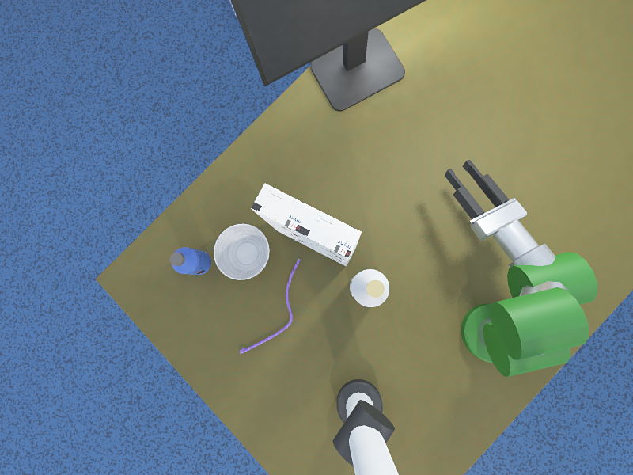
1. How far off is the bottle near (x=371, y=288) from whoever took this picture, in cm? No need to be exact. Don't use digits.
sixty-one centimetres
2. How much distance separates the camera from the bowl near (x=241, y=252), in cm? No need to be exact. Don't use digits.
ninety-four centimetres
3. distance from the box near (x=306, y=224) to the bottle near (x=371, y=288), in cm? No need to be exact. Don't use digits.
sixteen centimetres
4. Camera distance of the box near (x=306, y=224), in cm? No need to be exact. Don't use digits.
sixty-five centimetres
